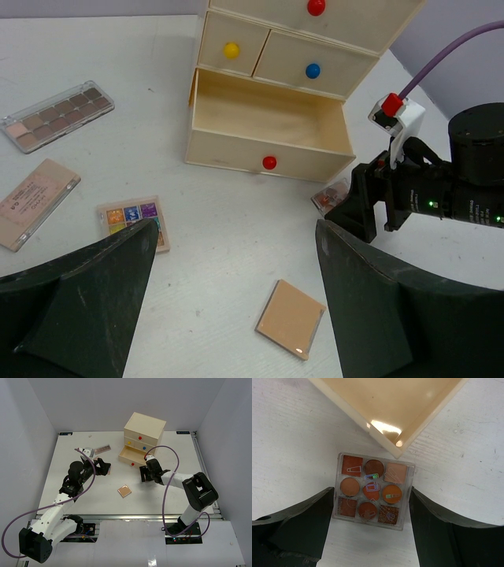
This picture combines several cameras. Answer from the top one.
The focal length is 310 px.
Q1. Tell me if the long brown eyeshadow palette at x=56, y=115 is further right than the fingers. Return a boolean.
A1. False

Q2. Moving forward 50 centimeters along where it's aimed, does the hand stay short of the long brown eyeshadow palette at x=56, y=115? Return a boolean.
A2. False

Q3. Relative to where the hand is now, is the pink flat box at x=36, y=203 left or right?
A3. Left.

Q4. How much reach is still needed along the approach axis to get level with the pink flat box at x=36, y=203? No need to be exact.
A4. 12 centimeters.

